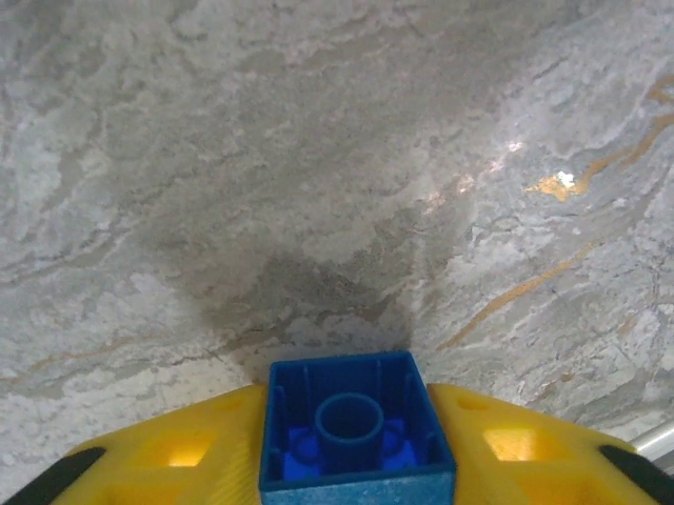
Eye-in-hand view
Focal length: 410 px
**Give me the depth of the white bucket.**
Not found

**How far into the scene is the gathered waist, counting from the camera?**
Gathered waist not found

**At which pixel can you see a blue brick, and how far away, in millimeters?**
[350, 420], 86 mm

